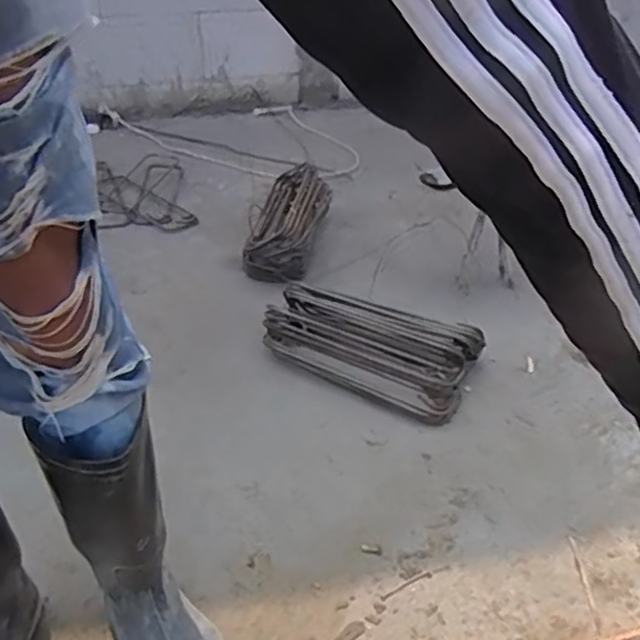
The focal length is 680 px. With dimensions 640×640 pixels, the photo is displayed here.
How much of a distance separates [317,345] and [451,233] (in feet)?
1.539

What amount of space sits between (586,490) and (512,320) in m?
0.467

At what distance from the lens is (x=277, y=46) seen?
8.067ft

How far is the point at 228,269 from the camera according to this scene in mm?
1583

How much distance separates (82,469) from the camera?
0.612 meters

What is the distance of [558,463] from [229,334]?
64.6 cm

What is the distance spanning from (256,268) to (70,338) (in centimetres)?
100.7

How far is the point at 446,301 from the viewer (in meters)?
1.525

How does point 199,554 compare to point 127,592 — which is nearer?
point 127,592

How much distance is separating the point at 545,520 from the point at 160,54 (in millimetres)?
2045

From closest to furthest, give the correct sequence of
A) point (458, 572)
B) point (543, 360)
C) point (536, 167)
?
point (536, 167), point (458, 572), point (543, 360)

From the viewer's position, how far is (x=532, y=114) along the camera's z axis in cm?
22.8

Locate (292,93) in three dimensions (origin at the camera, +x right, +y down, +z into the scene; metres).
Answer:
(-0.099, -0.825, 2.498)

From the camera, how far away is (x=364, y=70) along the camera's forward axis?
0.234 m

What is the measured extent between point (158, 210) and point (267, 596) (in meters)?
1.189

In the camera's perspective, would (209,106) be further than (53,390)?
Yes

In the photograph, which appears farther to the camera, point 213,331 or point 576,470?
point 213,331

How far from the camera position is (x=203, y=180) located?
203.3 centimetres

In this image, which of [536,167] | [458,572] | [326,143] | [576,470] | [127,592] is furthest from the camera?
[326,143]

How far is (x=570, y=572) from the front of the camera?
3.049ft

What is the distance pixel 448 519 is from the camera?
1008mm

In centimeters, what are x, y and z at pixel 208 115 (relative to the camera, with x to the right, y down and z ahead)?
(-40.2, -73.4, 246.0)

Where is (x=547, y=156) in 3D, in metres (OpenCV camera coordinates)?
(0.078, -0.056, 0.235)
